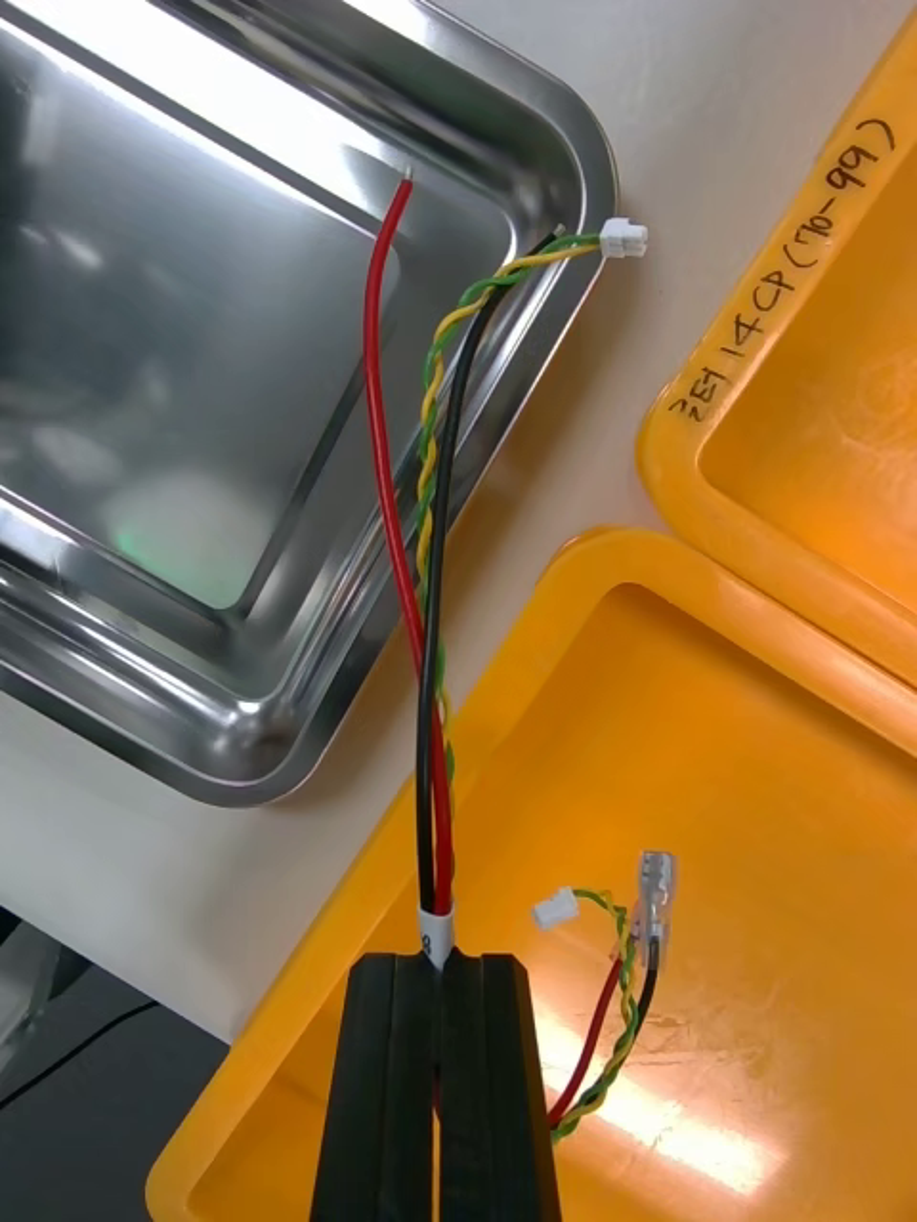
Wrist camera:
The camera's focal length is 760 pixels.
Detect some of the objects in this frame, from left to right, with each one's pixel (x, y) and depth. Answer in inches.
- silver metal tray: [193, 193], 9.9 in
- orange plastic tray: [644, 694], 10.8 in
- orange plastic tray: [784, 449], 9.8 in

